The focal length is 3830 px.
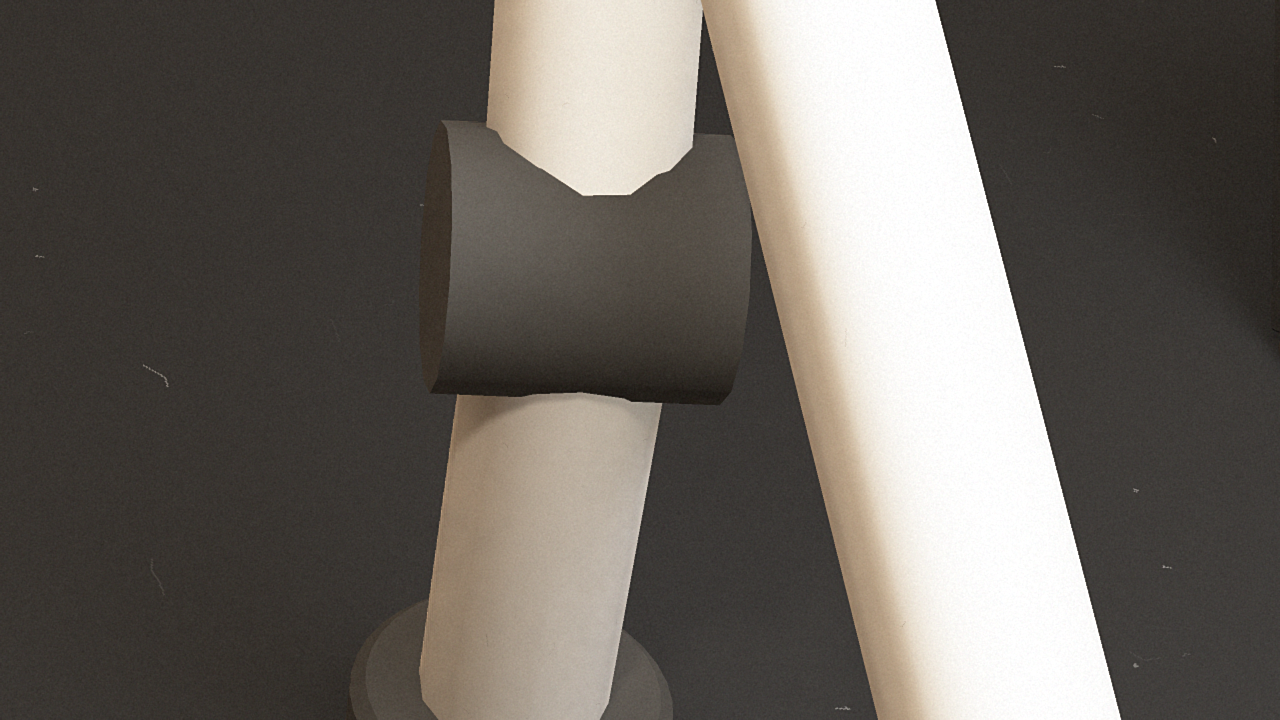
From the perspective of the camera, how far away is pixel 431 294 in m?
0.981

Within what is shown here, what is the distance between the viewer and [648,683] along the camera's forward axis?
42.54 inches

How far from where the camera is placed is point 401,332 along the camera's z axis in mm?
1250

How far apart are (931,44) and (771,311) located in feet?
1.319

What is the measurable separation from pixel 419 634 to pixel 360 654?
1.8 centimetres

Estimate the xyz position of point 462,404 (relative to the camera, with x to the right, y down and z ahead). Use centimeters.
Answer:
(-4.6, 1.2, 100.1)

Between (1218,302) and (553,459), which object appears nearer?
(553,459)

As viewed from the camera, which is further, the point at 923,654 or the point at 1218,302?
the point at 1218,302

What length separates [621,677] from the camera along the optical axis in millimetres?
1081

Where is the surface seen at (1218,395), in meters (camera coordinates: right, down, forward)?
(0.194, 0.012, 1.284)

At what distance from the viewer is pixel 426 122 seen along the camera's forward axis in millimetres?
1348

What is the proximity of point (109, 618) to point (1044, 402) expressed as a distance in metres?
0.329

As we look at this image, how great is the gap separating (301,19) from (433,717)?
0.404m

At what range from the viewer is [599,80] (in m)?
0.947

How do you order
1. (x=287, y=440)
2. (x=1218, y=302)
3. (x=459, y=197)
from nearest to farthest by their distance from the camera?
(x=459, y=197) < (x=287, y=440) < (x=1218, y=302)

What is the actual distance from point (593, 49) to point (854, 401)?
130 millimetres

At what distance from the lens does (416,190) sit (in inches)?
51.74

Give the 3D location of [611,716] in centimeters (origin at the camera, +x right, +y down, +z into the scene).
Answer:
(-0.8, 9.9, 106.8)

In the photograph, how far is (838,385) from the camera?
2.859 ft

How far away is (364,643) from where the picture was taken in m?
1.083

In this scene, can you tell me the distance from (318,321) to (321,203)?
6.6cm

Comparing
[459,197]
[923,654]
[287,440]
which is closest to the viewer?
[923,654]
